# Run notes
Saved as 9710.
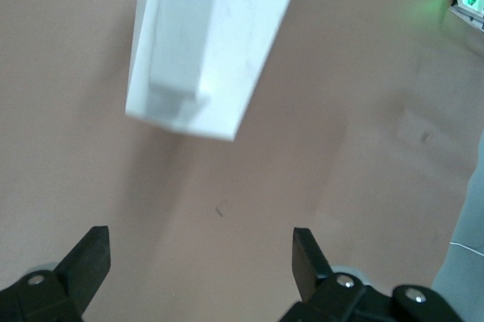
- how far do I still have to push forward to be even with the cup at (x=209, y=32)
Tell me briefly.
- Around 0.059m forward.
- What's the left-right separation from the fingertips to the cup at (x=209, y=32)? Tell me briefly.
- 0.003m to the right, more or less.
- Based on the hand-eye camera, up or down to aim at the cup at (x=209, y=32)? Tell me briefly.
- The answer is up.
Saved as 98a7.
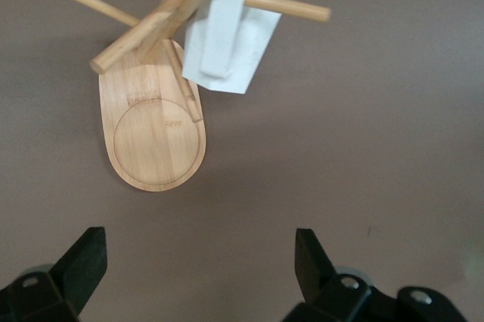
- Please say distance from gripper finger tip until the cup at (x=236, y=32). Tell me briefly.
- About 0.141m straight-line.
